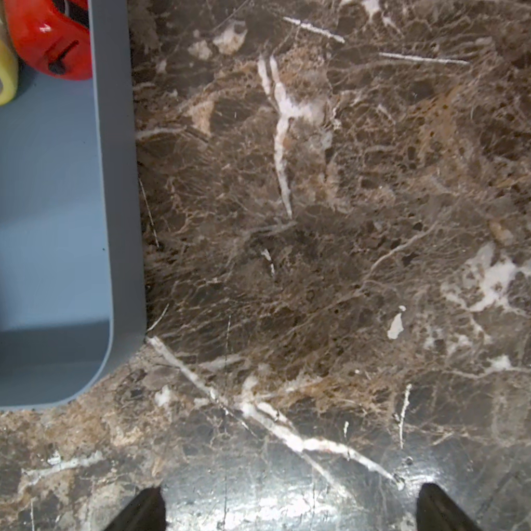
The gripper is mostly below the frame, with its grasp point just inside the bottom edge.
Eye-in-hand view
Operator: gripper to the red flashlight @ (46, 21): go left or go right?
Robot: left
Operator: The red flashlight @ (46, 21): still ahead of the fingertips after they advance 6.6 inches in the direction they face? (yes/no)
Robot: No
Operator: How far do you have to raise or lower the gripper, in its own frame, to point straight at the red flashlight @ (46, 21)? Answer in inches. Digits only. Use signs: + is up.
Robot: +4.7
